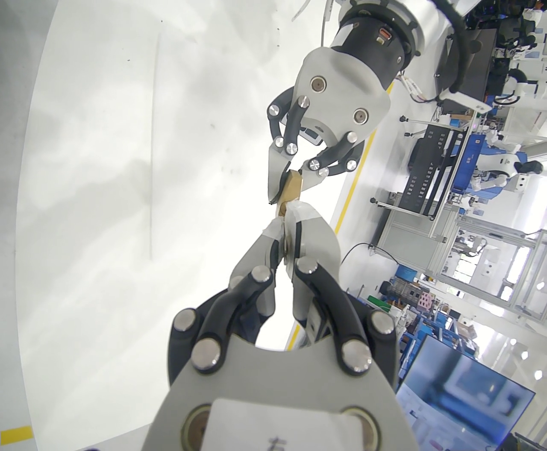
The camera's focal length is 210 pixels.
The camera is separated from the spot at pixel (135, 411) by 35.6 cm.
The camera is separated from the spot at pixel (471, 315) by 464.6 cm.
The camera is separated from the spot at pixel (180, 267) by 32.8 cm.
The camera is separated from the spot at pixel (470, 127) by 210.5 cm.
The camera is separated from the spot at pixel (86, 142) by 20.6 cm.
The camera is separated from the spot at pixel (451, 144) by 234.3 cm.
